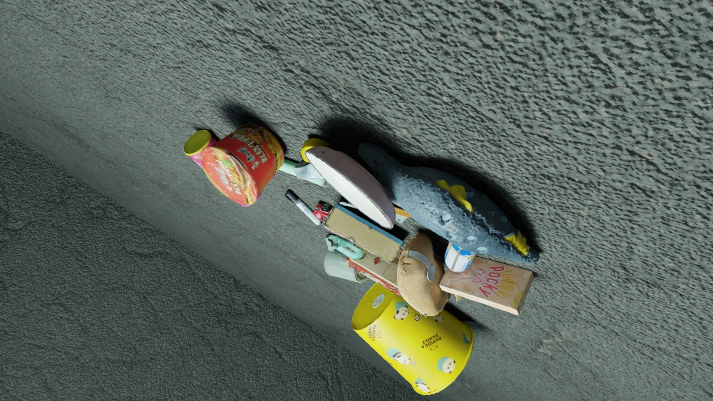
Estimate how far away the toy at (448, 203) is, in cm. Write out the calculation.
Edge pixels: (357, 150), (537, 261)
Actual size ~ 33.0 cm
Size in pixels = sqrt((537 - 357)**2 + (261 - 150)**2) = 211 px
Focal length ~ 510 px
Distance from the camera = focal length * actual size / size in pixels = 510 * 33.0 / 211 = 79.8 cm
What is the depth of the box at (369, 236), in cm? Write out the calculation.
Edge pixels: (329, 214), (399, 254)
Actual size ~ 17.1 cm
Size in pixels = sqrt((399 - 329)**2 + (254 - 214)**2) = 81 px
Distance from the camera = focal length * actual size / size in pixels = 510 * 17.1 / 81 = 107.7 cm
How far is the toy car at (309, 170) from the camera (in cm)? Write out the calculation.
Edge pixels: (295, 176), (322, 176)
Actual size ~ 5.1 cm
Size in pixels = 322 - 295 = 27 px
Distance from the camera = focal length * actual size / size in pixels = 510 * 5.1 / 27 = 96.3 cm
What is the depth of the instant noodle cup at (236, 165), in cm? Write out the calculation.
Edge pixels: (215, 187), (275, 137)
Actual size ~ 15.2 cm
Size in pixels = sqrt((275 - 215)**2 + (187 - 137)**2) = 78 px
Distance from the camera = focal length * actual size / size in pixels = 510 * 15.2 / 78 = 99.4 cm
